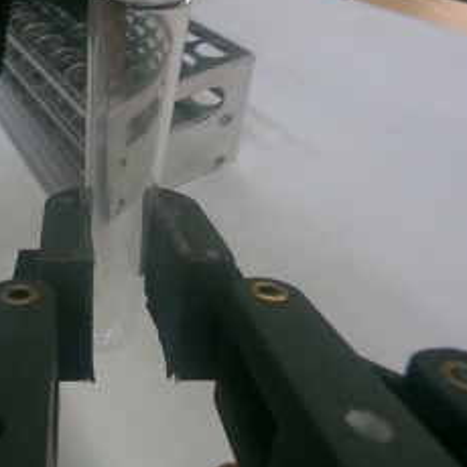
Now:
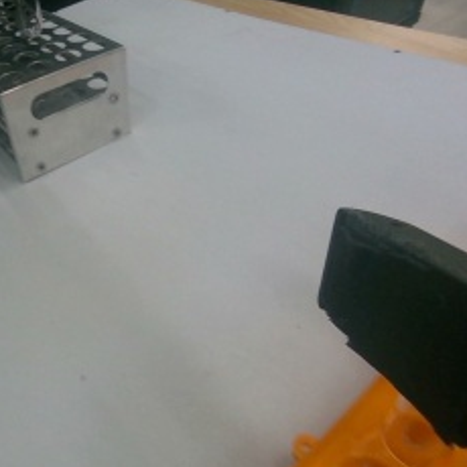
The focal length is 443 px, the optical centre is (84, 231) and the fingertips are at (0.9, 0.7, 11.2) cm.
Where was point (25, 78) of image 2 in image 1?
[123, 93]
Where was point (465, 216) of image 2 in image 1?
out of view
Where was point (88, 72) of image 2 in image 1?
[202, 87]
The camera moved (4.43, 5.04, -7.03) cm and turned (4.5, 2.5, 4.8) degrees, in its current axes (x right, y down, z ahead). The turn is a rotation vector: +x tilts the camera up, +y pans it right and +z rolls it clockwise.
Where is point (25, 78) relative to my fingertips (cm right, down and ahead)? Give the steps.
Match in image 1: (123, 93)
Lens distortion: small
With the camera's turn undone = (123, 93) rotated by (-4.5, -2.5, -4.8) degrees = (93, 129)
Disparity in x = 93 - 25 = 68 px
Pixels from centre = 93 - 84 = 9 px
Depth = (focal length * move right - pixels from centre * move ahead) / disparity = (443 * 4.43 - 9 * (-7.03)) / 68 = (1962.49 - (-63.27)) / 68 = 2025.76 / 68 = 29.8 cm
Right of the camera = (x - centre x) * depth / focal length = (25 - 84) * 29.8 / 443 = -4.0 cm
Down from the camera = (y - centre y) * depth / focal length = (78 - 231) * 29.8 / 443 = -10.3 cm
Offset = (right, down, depth) - fingertips = (-4.0, -10.3, 29.8) - (0.9, 0.7, 11.2) = (-4.9, -11.0, 18.6) cm
Would closing now pinch that exact spot? no
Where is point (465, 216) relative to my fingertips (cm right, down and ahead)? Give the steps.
Match in image 1: out of view, so can't triangulate
Depth ~ 25.4 cm
Right of the camera ~ 22.1 cm
Down from the camera ~ -0.9 cm
Offset = (right, down, depth) - fingertips = (22.1, -0.9, 25.4) - (0.9, 0.7, 11.2) = (21.2, -1.6, 14.2) cm
Would closing now pinch that exact spot? no
